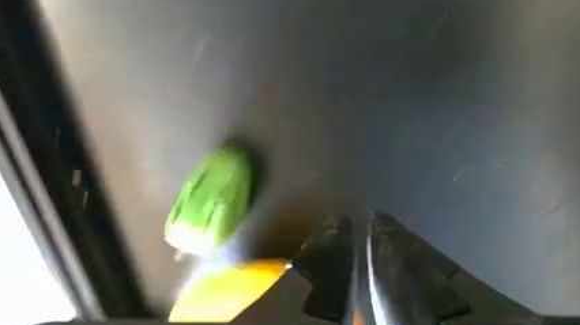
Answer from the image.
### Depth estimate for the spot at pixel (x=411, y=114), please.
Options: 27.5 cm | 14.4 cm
14.4 cm

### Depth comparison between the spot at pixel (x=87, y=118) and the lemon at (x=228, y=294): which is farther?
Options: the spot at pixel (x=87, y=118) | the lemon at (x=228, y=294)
the spot at pixel (x=87, y=118)

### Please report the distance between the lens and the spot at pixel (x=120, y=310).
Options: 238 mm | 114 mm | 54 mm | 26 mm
238 mm

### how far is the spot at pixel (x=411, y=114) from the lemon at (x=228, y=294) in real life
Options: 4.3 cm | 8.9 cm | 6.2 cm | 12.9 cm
8.9 cm

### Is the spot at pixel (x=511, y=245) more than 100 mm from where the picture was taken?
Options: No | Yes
Yes

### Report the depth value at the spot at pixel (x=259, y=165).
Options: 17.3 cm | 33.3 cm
17.3 cm

